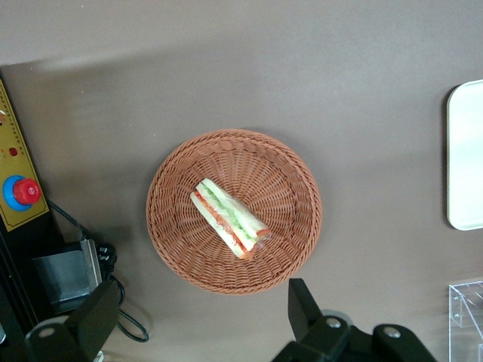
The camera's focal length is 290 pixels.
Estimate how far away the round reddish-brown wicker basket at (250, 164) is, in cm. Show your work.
Real span ~ 29.5 cm
Opposite edges: (173, 151), (294, 272)
Span in pixels = sqrt((294 - 173)**2 + (272 - 151)**2) = 171 px
Distance = focal length * real span / span in pixels = 290 * 29.5 / 171 = 50.0 cm
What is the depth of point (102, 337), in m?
0.13
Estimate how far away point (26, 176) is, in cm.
49.4
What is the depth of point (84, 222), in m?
0.55
